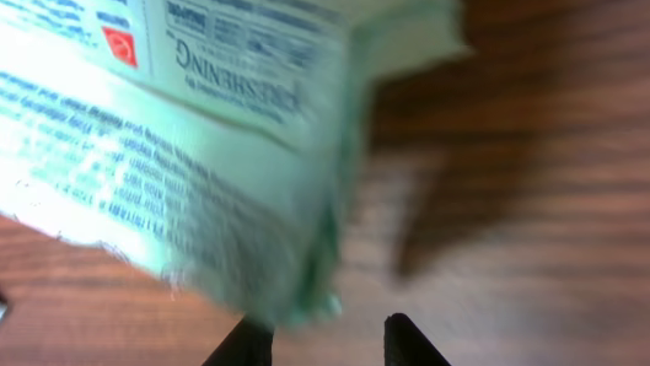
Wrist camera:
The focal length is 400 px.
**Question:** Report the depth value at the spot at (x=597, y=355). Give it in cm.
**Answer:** 10.0 centimeters

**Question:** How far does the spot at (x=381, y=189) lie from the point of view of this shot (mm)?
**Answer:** 91 millimeters

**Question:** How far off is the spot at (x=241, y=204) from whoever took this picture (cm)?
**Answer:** 9.5 centimeters

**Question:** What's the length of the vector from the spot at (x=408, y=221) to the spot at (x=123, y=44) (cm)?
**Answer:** 7.3 centimeters

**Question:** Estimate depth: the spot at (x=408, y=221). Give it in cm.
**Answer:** 9.3 centimeters

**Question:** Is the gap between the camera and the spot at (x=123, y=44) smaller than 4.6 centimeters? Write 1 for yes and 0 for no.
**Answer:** 0

